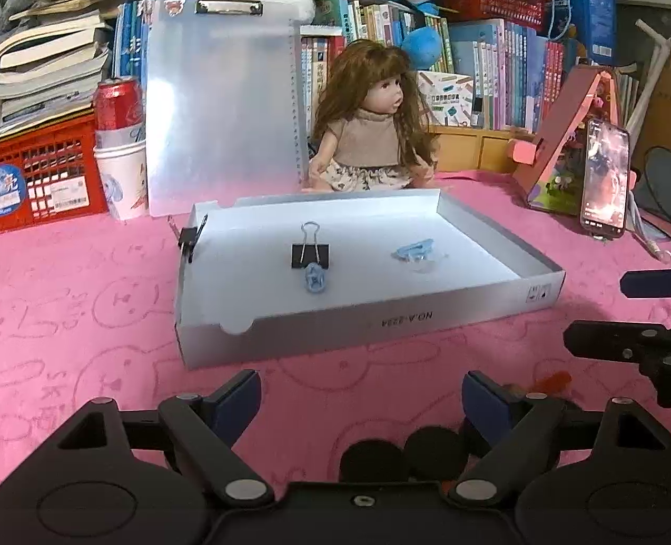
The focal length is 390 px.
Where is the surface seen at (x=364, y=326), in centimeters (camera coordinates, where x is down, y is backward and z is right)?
(3.5, -25.0, 1.9)

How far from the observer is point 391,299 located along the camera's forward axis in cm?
24.6

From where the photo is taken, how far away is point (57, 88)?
38.5 cm

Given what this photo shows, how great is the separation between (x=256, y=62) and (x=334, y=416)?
48.4 cm

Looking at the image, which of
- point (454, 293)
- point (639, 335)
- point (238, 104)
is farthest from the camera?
point (238, 104)

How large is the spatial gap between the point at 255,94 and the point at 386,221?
25.8 centimetres

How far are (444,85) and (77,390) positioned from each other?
2.185 feet

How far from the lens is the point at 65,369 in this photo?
218 millimetres

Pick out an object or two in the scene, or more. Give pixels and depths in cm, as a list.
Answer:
- pink cloth (50, 318): 26.7 cm
- shallow grey tray (366, 326): 25.1 cm
- small blue clip (315, 281): 31.3 cm

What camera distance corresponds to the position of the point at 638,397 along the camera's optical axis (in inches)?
8.12

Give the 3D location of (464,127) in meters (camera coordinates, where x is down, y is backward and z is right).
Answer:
(-0.263, -0.645, 0.227)

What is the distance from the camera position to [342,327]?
0.807 feet

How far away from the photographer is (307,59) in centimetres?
53.4

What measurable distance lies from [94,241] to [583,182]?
2.083ft

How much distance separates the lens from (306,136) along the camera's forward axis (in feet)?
1.73

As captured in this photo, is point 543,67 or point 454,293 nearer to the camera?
point 454,293

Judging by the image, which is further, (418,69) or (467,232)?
(418,69)

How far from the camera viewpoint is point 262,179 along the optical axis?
0.51 meters
